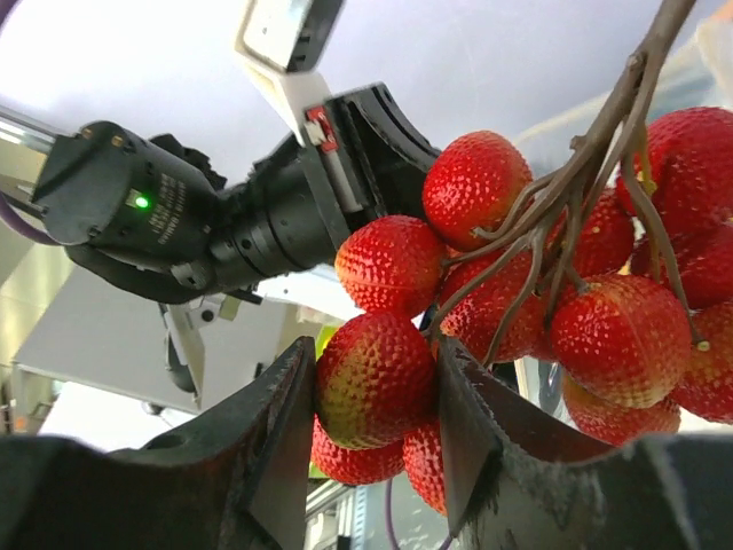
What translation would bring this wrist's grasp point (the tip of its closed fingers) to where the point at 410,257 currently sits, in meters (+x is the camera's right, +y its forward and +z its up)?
(0.010, 0.002, 0.025)

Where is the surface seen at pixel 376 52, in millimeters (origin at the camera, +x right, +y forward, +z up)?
(12, 605, 272)

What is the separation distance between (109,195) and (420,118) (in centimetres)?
52.9

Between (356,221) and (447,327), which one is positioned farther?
(356,221)

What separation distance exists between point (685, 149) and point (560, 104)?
56.3 centimetres

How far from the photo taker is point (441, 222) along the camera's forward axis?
157 millimetres

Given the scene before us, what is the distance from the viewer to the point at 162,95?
686 millimetres

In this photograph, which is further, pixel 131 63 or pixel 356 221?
pixel 131 63

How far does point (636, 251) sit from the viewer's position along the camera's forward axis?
0.154 m

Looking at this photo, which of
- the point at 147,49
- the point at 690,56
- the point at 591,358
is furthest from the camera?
the point at 147,49

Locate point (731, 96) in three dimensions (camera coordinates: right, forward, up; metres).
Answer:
(0.320, 0.423, 0.156)

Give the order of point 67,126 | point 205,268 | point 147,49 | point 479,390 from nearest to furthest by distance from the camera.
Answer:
point 479,390 → point 205,268 → point 147,49 → point 67,126

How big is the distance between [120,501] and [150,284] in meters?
0.246

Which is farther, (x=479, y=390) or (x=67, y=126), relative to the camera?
(x=67, y=126)

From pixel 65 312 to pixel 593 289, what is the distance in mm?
2349

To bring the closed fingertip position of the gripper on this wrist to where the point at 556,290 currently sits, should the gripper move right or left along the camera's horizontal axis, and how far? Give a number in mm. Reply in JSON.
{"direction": "right", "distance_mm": 55}

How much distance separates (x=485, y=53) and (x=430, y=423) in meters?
0.566

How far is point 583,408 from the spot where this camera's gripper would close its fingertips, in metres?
0.067

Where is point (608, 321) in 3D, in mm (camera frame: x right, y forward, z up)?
(66, 133, -13)

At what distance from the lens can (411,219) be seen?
162 millimetres

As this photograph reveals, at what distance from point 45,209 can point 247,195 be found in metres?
0.088

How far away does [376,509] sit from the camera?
2.435 feet

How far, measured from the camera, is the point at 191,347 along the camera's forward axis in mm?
812

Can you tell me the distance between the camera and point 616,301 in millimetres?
134

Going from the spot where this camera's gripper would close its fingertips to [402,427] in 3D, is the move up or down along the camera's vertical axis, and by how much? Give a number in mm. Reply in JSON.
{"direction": "down", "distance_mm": 20}

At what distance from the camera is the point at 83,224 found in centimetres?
20.7

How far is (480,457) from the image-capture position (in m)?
0.073
